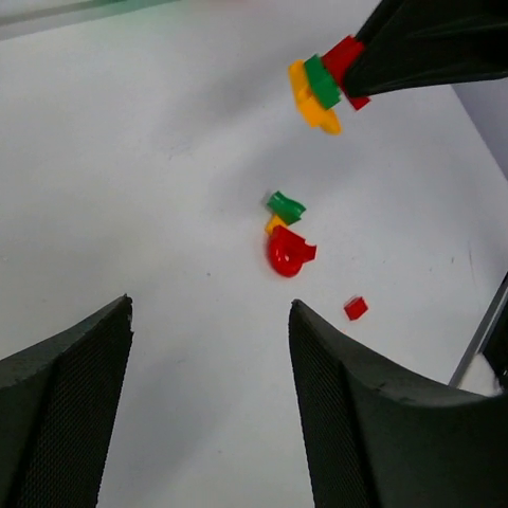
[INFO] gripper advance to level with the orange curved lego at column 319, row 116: 0.117 m
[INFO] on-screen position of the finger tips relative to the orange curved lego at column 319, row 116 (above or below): below
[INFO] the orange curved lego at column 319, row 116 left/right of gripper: right
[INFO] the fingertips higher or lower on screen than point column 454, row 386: higher
